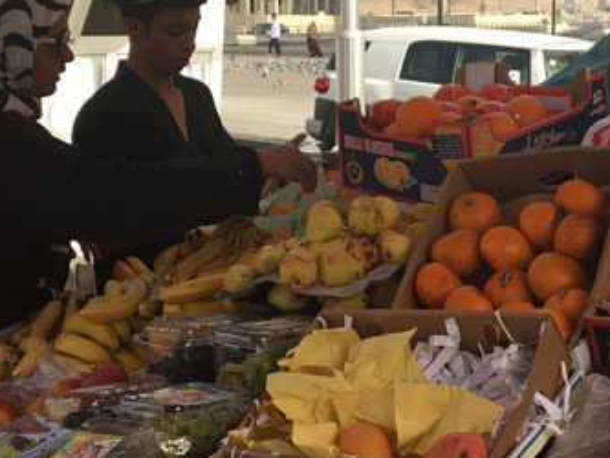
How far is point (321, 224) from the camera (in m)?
2.63
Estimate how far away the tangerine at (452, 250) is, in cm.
235.9
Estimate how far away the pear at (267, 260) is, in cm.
256.2
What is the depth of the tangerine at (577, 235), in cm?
226.4
